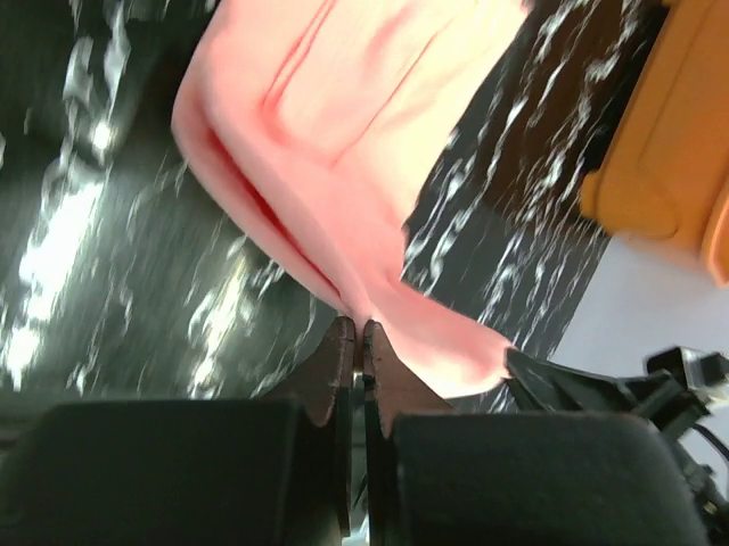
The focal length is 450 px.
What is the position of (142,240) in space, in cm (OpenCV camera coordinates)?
(-14.1, -2.3, 27.9)

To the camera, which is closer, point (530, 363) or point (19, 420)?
point (19, 420)

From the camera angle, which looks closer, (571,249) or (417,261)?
(417,261)

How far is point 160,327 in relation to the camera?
304 millimetres

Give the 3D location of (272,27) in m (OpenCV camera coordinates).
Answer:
(-0.058, -0.156, 0.275)

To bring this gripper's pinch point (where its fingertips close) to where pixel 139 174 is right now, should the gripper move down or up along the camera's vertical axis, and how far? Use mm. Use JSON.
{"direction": "up", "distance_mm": 81}

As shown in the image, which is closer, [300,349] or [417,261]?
[300,349]

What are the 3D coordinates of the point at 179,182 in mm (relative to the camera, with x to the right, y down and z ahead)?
(-118, -60, 280)

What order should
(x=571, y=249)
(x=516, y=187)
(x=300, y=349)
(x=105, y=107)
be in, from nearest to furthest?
(x=105, y=107)
(x=300, y=349)
(x=516, y=187)
(x=571, y=249)

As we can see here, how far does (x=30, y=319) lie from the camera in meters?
0.25

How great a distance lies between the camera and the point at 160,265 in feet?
0.95

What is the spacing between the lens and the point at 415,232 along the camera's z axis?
0.43 m

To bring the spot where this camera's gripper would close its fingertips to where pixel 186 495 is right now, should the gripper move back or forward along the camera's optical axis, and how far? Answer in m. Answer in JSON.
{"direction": "back", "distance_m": 0.114}

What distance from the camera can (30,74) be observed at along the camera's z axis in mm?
218

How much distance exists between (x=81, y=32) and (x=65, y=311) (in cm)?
15.5

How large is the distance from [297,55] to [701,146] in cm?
47.9

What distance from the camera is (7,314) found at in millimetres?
247

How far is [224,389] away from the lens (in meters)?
0.36

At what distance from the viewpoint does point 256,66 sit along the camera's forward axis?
27.5cm

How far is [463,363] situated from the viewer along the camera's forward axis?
26.2cm

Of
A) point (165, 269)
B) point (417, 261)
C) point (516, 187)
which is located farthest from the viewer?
point (516, 187)

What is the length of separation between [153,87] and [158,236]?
0.292ft

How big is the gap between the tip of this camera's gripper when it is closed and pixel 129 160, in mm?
196

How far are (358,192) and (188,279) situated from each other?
0.14 metres

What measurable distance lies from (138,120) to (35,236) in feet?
0.28

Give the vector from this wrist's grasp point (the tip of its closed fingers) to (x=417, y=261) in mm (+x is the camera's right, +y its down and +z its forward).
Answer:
(53, -36, 299)

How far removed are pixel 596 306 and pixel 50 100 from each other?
0.79m
